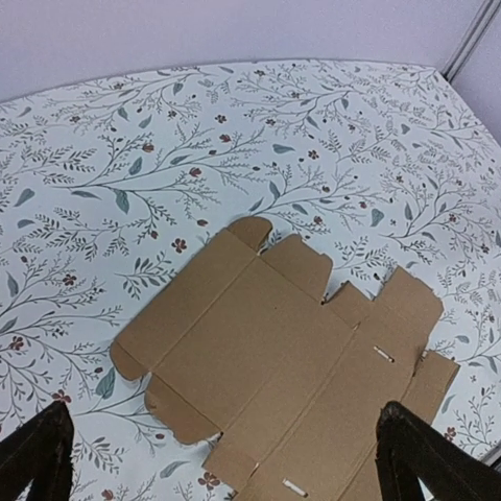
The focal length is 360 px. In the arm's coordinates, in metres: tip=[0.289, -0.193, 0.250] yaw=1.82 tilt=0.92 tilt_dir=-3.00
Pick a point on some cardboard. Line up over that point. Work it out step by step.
Cardboard: pixel (254, 360)
Going straight down, the gripper lands at: (188, 419)
Error right in the picture ≈ 0.064 m
Error up in the picture ≈ 0.060 m
Picture right, in the arm's axes = (cos(yaw), sin(yaw)) = (cos(1.82), sin(1.82)) = (-0.247, 0.969)
Picture up, in the arm's axes = (-sin(yaw), cos(yaw)) = (-0.969, -0.247)
Move = error right × picture right + error up × picture up = 0.064 × (-0.247, 0.969) + 0.060 × (-0.969, -0.247) = (-0.074, 0.047) m
Target = tip + move = (0.289, -0.193) + (-0.074, 0.047) = (0.215, -0.146) m
Distance to move = √((-0.074)² + 0.047²) = 0.088 m
Lined up before moving (within 0.02 m)? 0.088 ≥ 0.02, so no
